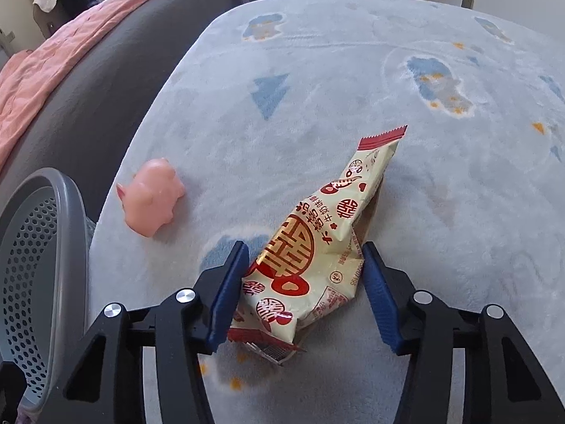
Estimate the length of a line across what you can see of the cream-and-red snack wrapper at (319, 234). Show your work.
Physical span: about 4.1 cm
Edge pixels: (290, 212), (362, 266)
Span in pixels = sqrt((362 - 290)^2 + (266 - 212)^2) = 90 px
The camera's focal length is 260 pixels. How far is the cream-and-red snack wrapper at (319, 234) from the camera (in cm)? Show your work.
Distance from the camera = focal length * physical span / span in pixels = 260 * 4.1 / 90 = 11.8 cm
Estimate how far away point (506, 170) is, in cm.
14.0
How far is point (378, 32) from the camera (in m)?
0.244
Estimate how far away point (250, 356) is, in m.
0.100
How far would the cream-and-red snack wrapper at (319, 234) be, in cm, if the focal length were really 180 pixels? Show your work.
Distance from the camera = focal length * physical span / span in pixels = 180 * 4.1 / 90 = 8.2 cm
